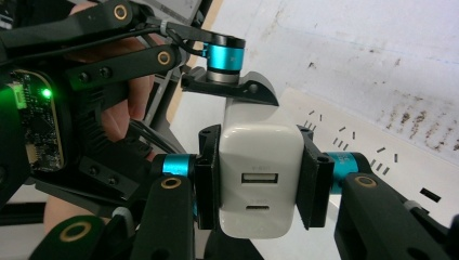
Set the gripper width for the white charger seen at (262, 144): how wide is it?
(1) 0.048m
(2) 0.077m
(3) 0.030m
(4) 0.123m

(3)

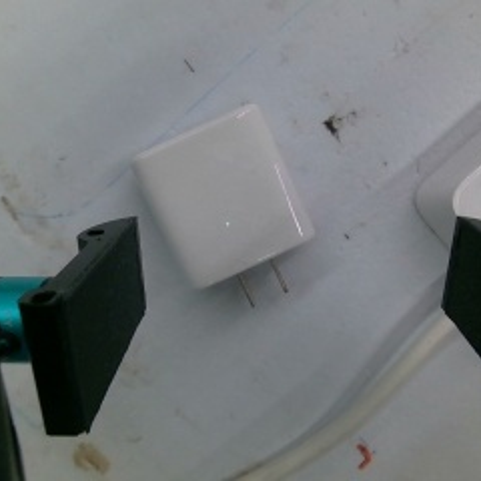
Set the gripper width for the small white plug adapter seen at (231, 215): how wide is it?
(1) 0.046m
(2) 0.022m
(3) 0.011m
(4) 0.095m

(1)

